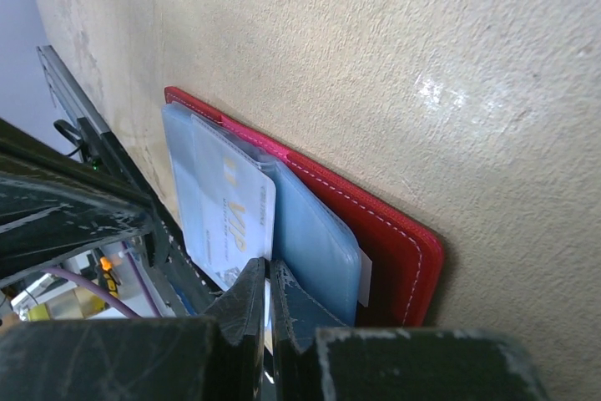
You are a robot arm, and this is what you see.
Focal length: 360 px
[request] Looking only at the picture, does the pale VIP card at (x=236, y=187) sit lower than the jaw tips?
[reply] No.
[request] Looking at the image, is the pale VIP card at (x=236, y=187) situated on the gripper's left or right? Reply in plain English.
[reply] The pale VIP card at (x=236, y=187) is positioned to the gripper's left.
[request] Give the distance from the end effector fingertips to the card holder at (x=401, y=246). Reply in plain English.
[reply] Measured at the fingertips, my distance to the card holder at (x=401, y=246) is 6.9 cm.
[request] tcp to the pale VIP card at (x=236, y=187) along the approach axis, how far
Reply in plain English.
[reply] Moving straight along its axis, the tool tip reaches the level of the pale VIP card at (x=236, y=187) after 2.1 cm.
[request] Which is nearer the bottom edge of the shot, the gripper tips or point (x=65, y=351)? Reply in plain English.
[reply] Point (x=65, y=351) is nearer the bottom of the shot than the gripper tips.
